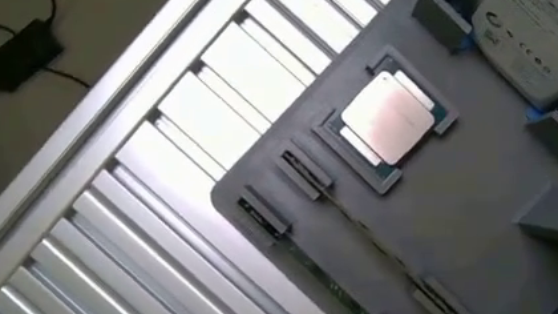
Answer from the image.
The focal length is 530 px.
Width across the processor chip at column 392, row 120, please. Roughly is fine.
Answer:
The estimated width of the processor chip at column 392, row 120 is 4 cm.
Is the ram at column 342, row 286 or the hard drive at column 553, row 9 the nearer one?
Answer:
Comparing the ram at column 342, row 286 and the hard drive at column 553, row 9, the smaller distance from the camera belongs to the hard drive.
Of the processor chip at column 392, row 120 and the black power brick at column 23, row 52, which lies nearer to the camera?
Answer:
Measured from the camera, the closer of the processor chip at column 392, row 120 and the black power brick at column 23, row 52 is the processor chip.
